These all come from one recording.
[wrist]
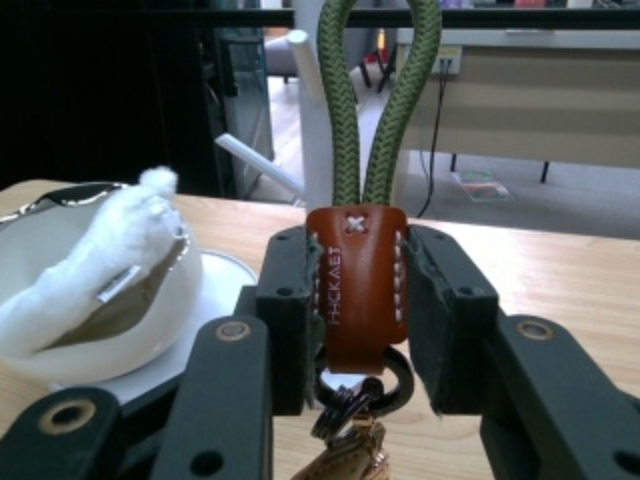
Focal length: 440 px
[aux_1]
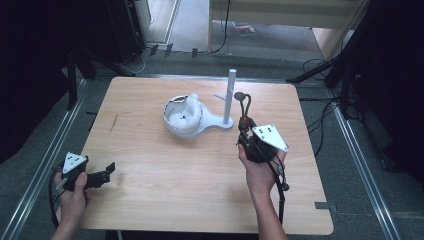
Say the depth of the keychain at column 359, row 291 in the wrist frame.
88mm

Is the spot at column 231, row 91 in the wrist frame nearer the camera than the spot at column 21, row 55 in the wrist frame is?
No

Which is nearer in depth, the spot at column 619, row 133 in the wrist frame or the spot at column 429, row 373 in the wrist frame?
The spot at column 429, row 373 in the wrist frame

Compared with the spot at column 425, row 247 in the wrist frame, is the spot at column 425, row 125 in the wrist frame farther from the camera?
Yes

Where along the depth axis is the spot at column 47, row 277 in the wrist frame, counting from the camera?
203mm

